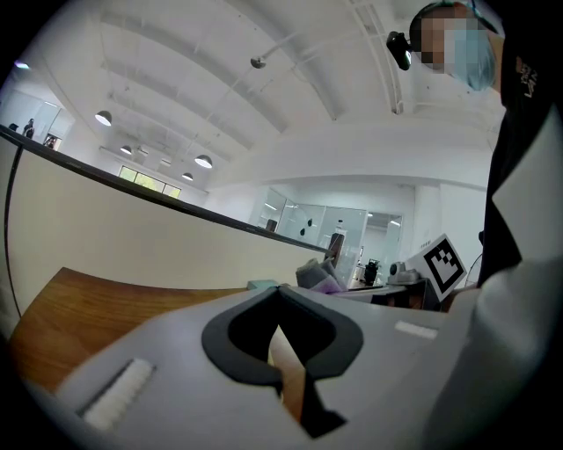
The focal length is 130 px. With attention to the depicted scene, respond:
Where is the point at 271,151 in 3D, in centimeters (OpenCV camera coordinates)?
(-19.7, -197.3, 340.3)

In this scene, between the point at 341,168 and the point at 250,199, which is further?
the point at 250,199

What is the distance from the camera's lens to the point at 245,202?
3.816 meters

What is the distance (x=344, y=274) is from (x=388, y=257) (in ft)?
4.034

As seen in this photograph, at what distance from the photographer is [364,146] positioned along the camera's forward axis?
1.734m

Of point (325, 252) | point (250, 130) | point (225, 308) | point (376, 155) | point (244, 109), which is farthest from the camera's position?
point (250, 130)

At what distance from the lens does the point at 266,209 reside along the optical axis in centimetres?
424.6

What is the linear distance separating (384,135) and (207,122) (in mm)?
4266

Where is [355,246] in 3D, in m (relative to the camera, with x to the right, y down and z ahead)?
(2.007, 0.618, 3.134)

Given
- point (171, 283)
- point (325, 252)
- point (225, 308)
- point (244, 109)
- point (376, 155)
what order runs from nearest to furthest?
point (225, 308)
point (171, 283)
point (325, 252)
point (376, 155)
point (244, 109)

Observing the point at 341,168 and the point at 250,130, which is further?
the point at 250,130

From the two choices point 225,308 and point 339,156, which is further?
point 339,156

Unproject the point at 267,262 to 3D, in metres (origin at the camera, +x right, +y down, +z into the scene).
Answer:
(-0.054, 0.203, 0.660)

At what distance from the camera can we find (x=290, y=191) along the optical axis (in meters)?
4.319

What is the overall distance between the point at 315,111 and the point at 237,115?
200.0cm

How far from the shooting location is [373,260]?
10.682 feet

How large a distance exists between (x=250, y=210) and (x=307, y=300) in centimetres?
361.6

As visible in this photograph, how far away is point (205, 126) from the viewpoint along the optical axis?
3.125 meters

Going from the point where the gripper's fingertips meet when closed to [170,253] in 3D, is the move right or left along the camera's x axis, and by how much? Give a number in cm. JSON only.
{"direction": "left", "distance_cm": 34.1}

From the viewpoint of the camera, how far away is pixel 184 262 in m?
0.372

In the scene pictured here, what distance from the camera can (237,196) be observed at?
13.760ft

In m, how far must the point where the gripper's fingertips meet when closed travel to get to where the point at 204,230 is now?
0.400

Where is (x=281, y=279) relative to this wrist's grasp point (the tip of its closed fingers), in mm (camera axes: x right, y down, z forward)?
(7, 285, 650)

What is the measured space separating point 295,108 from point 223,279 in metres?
3.416

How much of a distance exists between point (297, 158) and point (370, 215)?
8.341 feet

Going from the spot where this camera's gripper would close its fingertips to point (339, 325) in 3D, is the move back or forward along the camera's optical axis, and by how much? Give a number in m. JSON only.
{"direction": "back", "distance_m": 0.059}

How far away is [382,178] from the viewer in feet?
5.048
